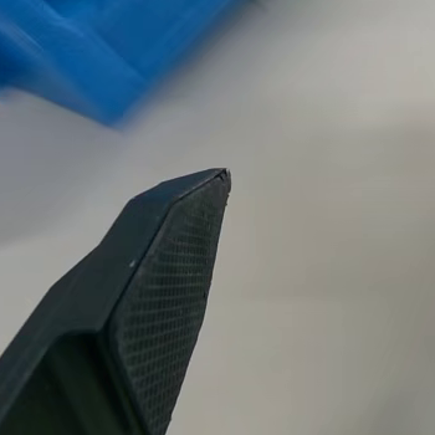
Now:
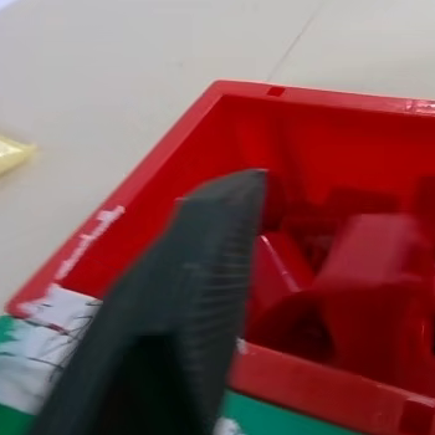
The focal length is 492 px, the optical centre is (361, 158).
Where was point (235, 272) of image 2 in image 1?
on the gripper
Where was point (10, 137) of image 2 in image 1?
out of view
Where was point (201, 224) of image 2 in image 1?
on the gripper
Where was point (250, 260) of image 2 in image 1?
on the gripper
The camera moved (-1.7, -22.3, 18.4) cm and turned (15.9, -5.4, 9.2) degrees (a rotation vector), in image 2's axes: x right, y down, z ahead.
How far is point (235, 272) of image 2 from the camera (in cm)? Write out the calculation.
Match in image 1: it moves with the camera, so can't triangulate
Depth by eye ~ 7.8 cm
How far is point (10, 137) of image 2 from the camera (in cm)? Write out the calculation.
Match in image 1: out of view, so can't triangulate
Depth by eye ~ 36.4 cm
